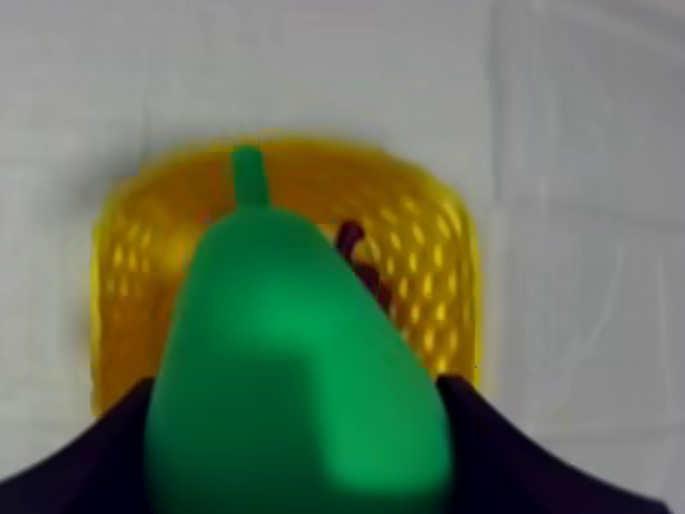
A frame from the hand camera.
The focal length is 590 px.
Does the spot at pixel x=433, y=93 or the spot at pixel x=176, y=205 sit farther from the camera?
Answer:
The spot at pixel x=433, y=93.
Does the spot at pixel x=664, y=426 or the spot at pixel x=44, y=387 sit farther from the camera?
Answer:
The spot at pixel x=664, y=426.
Does the spot at pixel x=134, y=310 or the spot at pixel x=645, y=193 sit farther from the camera?
Answer:
The spot at pixel x=645, y=193.
Depth of the spot at pixel x=615, y=41 from the viewer in cm?
Answer:
42.2 centimetres.
what is distance between the spot at pixel x=176, y=205 and the spot at pixel x=664, y=426
(Unit: cm)
Answer:
40.3 centimetres.
Can you estimate how far the spot at pixel x=615, y=41 is from the spot at pixel x=44, y=387 in cm?
Answer:
48.9 centimetres.
